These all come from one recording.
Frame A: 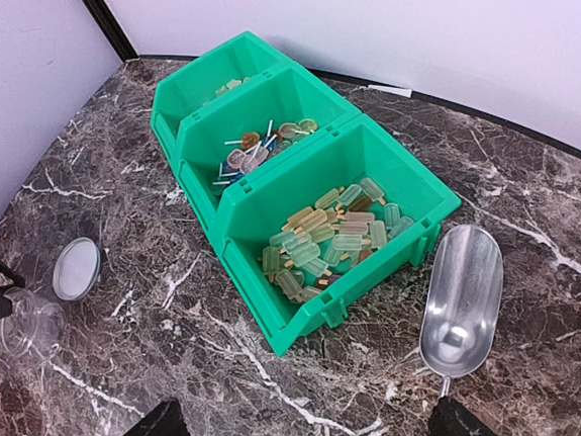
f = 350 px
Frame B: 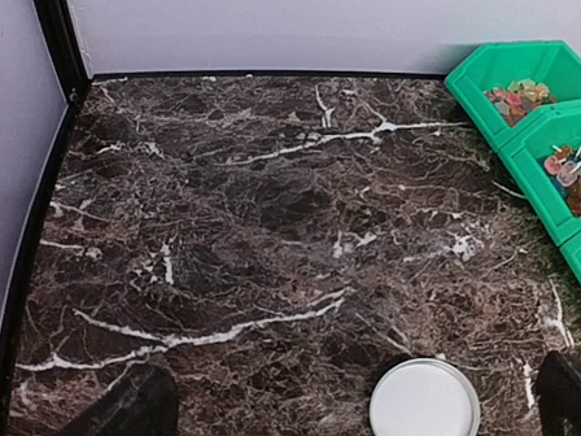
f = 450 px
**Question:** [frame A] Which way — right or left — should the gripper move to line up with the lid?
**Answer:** left

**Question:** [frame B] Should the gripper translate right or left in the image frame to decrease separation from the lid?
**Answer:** right

